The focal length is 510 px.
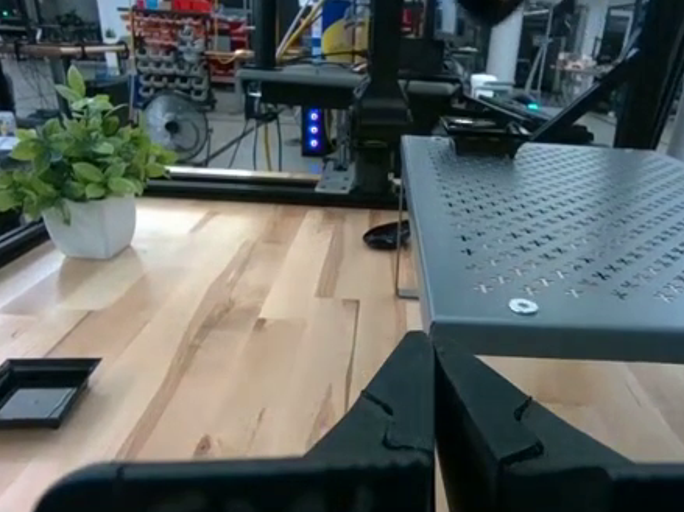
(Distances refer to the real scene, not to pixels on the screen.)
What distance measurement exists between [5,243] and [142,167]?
7.36 inches

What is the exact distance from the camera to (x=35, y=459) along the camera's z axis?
359 millimetres

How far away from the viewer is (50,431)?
14.94 inches

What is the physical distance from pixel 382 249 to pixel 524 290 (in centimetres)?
47.4

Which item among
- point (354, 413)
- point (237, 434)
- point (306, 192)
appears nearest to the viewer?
point (354, 413)

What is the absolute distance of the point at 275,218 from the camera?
2.457 feet

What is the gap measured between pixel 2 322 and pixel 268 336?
0.25 m

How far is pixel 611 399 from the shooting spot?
1.226 feet

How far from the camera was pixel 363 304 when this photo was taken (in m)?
0.52

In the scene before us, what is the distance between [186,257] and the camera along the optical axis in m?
0.63

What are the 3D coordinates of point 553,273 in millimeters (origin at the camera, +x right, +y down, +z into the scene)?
(83, 7, 189)

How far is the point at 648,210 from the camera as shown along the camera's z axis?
0.27 metres

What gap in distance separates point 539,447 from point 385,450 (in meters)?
0.02

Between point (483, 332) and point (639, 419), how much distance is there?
0.930 ft

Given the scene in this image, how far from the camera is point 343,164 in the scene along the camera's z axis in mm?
909

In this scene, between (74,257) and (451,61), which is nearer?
(74,257)

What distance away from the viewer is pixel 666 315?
6.27 inches

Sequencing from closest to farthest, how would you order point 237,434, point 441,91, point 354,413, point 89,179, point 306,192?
point 354,413
point 237,434
point 89,179
point 306,192
point 441,91

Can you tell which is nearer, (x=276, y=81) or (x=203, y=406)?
(x=203, y=406)

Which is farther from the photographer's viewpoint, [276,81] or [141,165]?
[276,81]

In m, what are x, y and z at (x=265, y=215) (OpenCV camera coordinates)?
(-0.110, -0.059, 0.763)

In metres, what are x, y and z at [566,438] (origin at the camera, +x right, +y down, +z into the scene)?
(0.028, 0.023, 0.061)

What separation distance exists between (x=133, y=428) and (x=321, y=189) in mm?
495
